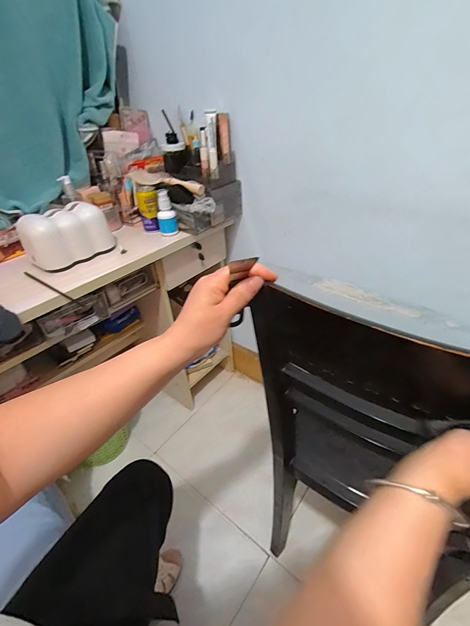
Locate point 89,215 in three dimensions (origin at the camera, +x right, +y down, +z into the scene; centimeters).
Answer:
(-35.9, -24.1, 76.3)

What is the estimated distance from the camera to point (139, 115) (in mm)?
955

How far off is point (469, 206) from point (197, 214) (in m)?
0.642

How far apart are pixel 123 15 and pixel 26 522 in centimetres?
124.0

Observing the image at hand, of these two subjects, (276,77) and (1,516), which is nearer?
(1,516)

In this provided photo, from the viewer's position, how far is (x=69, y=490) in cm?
105.3

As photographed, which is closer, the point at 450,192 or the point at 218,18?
the point at 450,192

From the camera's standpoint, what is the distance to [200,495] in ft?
3.288

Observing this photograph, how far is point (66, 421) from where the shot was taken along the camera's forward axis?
0.953ft

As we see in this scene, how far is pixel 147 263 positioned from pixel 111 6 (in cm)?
71.9

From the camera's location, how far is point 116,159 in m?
0.902

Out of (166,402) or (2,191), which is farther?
(166,402)

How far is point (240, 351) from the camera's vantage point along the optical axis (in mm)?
1350

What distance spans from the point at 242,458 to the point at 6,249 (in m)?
0.953

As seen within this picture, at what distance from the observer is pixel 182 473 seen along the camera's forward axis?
3.509 ft

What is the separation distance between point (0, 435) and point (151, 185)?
2.472ft

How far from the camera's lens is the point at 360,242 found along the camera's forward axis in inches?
33.86

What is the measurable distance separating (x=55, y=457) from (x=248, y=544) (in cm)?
79.7

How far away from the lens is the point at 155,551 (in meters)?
0.518

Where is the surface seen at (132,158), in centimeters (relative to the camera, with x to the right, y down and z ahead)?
(-31.7, -47.9, 95.9)

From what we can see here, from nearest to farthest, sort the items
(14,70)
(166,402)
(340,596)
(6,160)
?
(340,596) < (14,70) < (6,160) < (166,402)

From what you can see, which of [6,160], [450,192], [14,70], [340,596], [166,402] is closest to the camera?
[340,596]

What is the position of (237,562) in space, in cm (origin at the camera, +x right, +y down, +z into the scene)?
(0.5, 67.5, 83.6)
